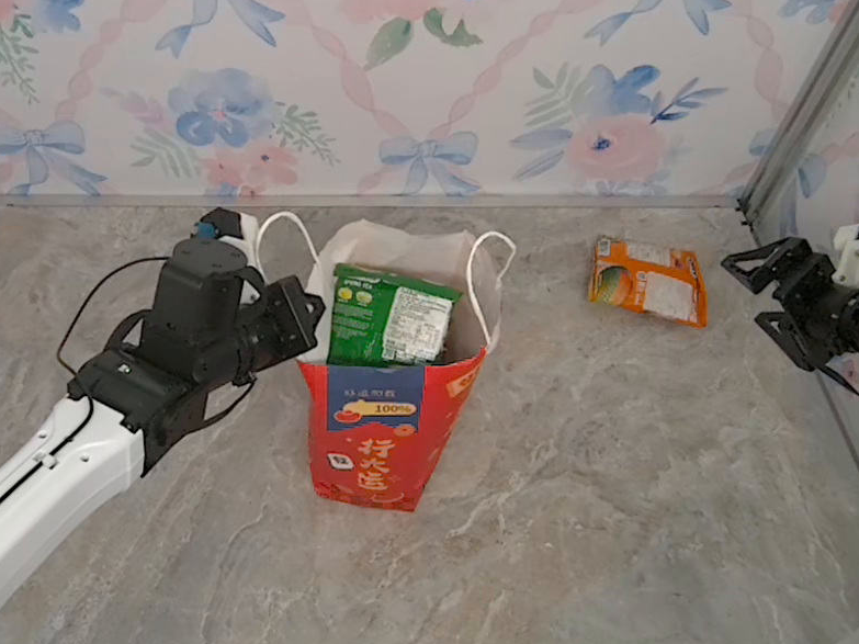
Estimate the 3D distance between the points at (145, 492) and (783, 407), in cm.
78.4
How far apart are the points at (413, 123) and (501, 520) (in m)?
0.56
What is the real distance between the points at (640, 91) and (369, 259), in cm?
52.1
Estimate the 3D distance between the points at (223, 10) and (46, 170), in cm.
39.2
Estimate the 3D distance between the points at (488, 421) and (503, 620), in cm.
23.4
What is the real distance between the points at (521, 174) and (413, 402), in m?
0.59
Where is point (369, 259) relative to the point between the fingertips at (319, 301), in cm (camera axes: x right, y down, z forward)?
5.3, -4.3, 7.9
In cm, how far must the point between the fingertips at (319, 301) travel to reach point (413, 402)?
13.2
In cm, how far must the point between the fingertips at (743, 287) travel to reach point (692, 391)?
19.3
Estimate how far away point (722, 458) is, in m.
0.97
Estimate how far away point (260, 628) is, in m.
0.84
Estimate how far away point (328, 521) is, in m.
0.92
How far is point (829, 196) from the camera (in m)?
1.12
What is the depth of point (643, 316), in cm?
109.3
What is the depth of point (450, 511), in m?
0.93
